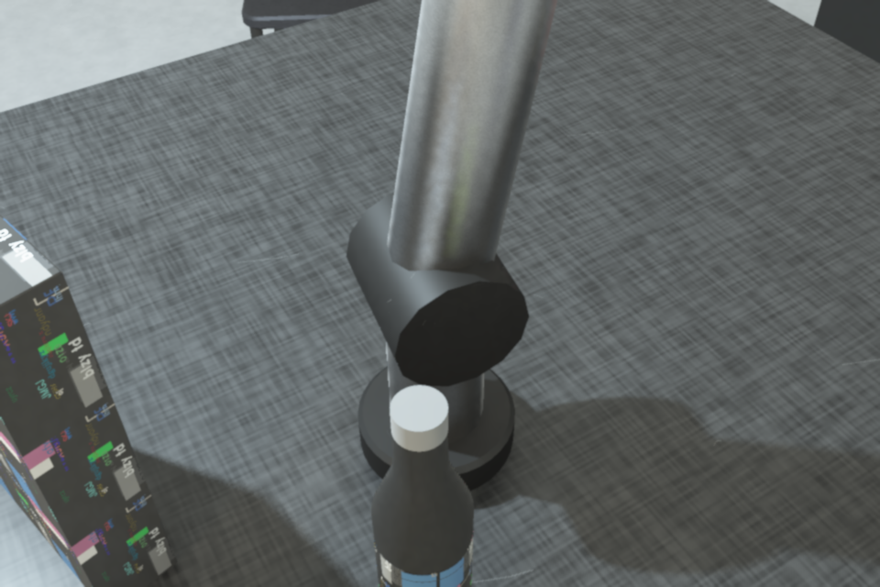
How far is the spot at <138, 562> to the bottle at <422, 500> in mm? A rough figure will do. 246mm
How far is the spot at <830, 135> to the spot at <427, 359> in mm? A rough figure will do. 654mm
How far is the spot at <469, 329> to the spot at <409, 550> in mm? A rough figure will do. 147mm
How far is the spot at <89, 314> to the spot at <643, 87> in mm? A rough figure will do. 667mm
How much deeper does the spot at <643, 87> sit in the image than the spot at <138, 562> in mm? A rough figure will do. 467mm
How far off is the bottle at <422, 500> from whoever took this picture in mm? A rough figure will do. 514mm
